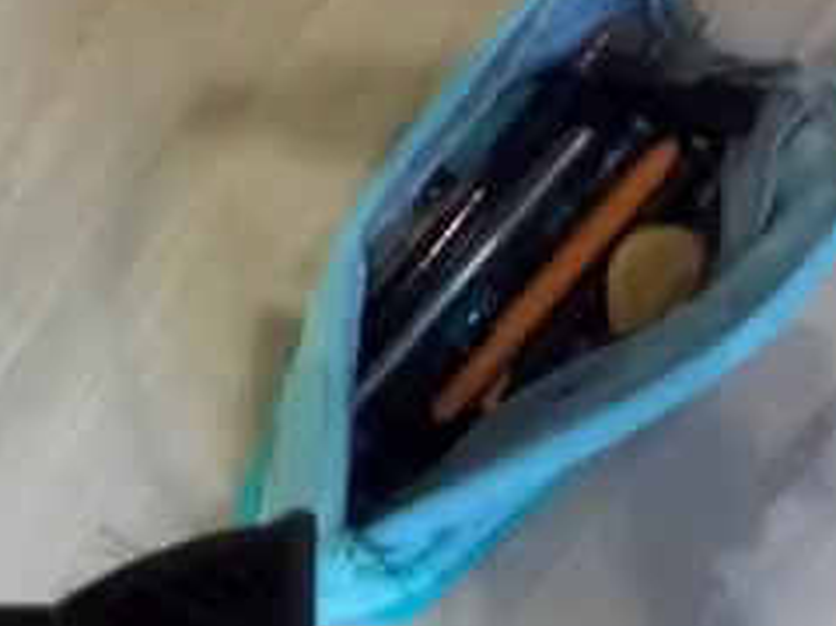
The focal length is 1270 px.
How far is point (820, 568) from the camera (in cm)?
45.0
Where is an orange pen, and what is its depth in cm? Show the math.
Location: (645, 176)
Edges: (436, 419), (675, 140)
Size in pixels = sqrt((675 - 436)^2 + (419 - 140)^2) = 367 px
Physical size: about 11.7 cm
Depth = focal length * physical size / size in pixels = 1270 * 11.7 / 367 = 40.5 cm
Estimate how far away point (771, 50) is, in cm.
43.1
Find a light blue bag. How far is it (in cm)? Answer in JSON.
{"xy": [799, 169], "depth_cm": 37.8}
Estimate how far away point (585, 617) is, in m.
0.46
